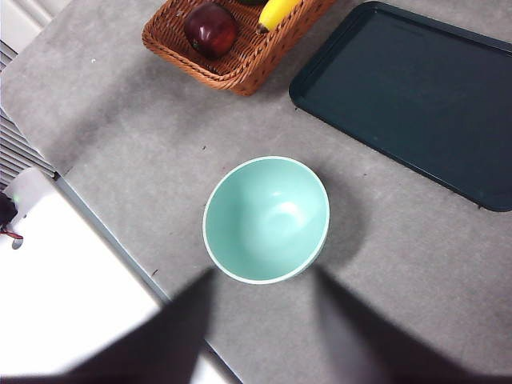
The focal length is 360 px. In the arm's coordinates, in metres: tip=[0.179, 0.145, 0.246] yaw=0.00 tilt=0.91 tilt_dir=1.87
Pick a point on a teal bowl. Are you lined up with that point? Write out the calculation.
Teal bowl: at (266, 219)
Going straight down, the gripper lands at: (354, 341)
Error right in the picture ~ -0.075 m
Error up in the picture ~ 0.120 m
Picture right, in the arm's axes = (cos(yaw), sin(yaw)) = (cos(0.00), sin(0.00)) = (1.000, 0.000)
Picture up, in the arm's axes = (-sin(yaw), cos(yaw)) = (0.000, 1.000)
Move = error right * picture right + error up * picture up = -0.075 * (1.000, 0.000) + 0.120 * (0.000, 1.000) = (-0.075, 0.120) m
Goal = tip + move = (0.179, 0.145) + (-0.075, 0.120) = (0.104, 0.265) m
Distance to move = sqrt((-0.075)**2 + 0.120**2) = 0.142 m
Lined up (within 0.02 m)? 0.142 >= 0.02, so no
